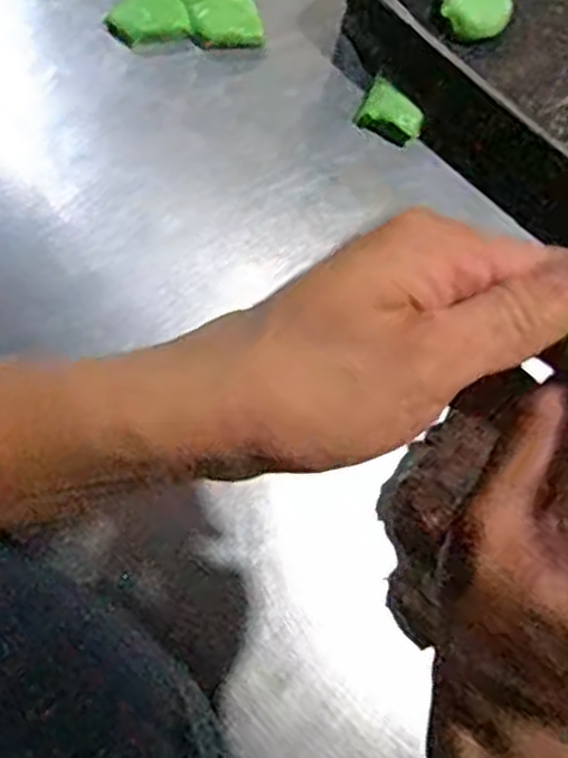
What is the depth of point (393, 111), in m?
0.606
